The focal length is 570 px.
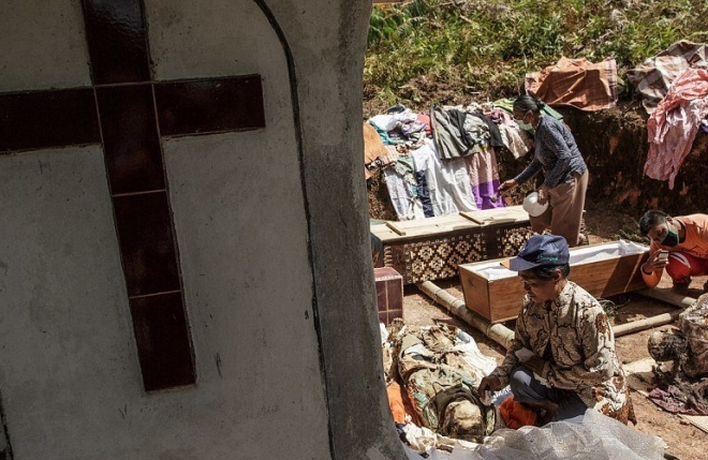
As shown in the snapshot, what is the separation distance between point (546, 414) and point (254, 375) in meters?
2.11

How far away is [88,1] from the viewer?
1877 mm

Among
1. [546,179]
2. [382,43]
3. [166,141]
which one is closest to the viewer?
[166,141]

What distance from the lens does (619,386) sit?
3.60m

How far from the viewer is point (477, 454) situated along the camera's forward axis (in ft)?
9.52

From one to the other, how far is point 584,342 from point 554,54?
33.3 feet

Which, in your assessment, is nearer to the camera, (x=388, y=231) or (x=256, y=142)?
(x=256, y=142)

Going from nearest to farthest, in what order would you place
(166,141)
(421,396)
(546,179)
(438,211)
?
(166,141), (421,396), (546,179), (438,211)

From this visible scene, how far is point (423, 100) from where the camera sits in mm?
11003

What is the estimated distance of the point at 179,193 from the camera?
6.70ft

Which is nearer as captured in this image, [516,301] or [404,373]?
[404,373]

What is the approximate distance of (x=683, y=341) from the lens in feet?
14.8

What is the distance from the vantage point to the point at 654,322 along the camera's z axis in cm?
562

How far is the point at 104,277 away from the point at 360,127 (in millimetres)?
1063

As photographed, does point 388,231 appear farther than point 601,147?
No

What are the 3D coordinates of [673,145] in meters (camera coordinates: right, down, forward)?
(4.69, -1.24, 8.21)

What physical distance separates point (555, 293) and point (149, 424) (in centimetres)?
218

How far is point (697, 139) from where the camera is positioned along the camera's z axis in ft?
26.1

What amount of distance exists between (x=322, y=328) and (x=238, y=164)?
704 millimetres

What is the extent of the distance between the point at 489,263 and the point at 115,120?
4803 mm

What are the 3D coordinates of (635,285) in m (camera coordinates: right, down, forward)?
(3.14, 0.62, 6.27)

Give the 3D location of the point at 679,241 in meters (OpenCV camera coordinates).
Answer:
(3.15, 0.11, 5.42)

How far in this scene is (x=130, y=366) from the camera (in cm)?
213
